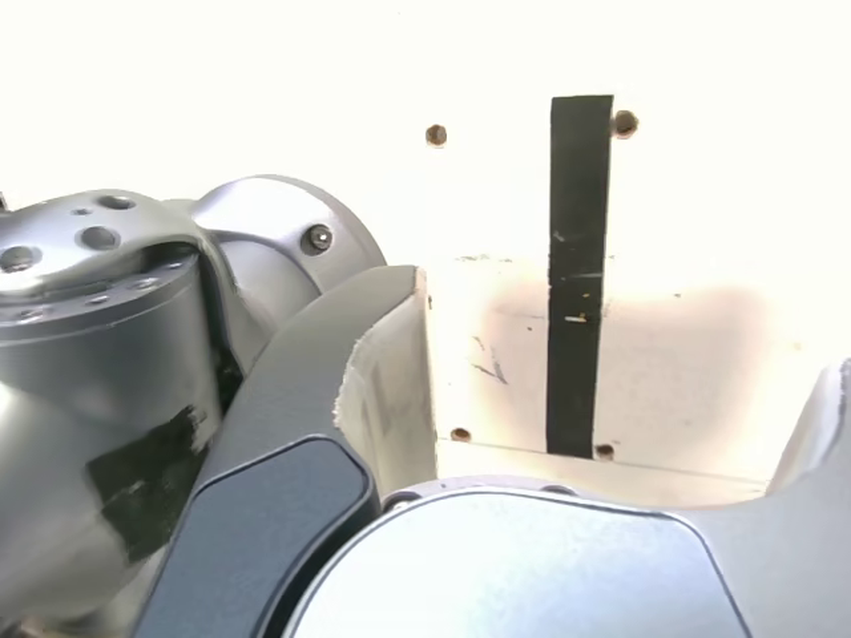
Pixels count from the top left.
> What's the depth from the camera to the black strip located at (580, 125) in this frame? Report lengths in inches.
6.8 in
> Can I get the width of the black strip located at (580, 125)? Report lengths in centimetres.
1.9 cm
